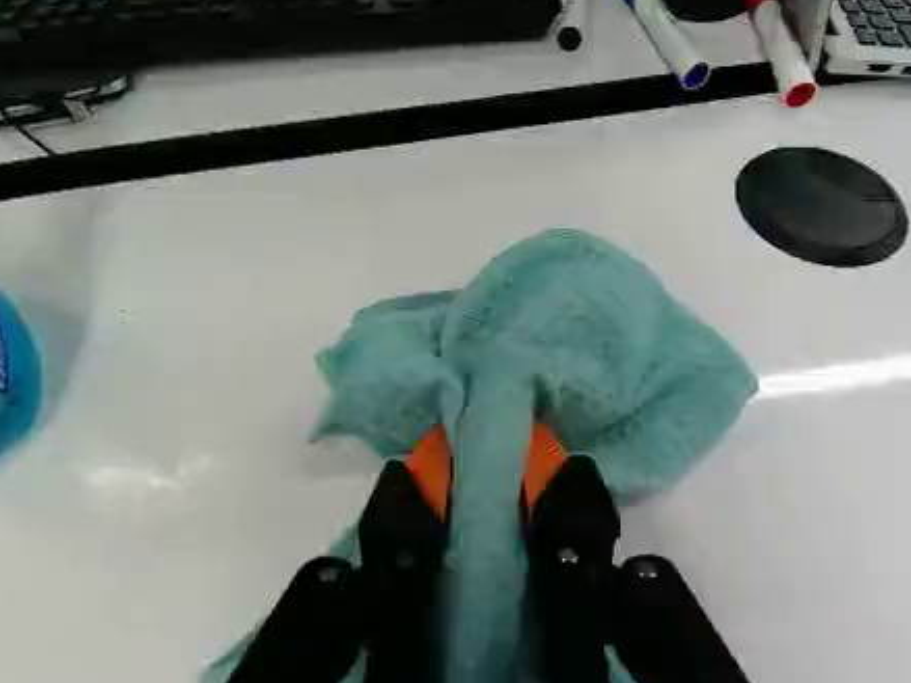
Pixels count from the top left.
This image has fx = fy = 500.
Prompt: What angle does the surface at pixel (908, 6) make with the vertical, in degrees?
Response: 89

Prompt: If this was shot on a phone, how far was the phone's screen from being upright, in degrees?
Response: 60

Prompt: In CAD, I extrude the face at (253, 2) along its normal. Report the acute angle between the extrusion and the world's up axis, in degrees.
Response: 1

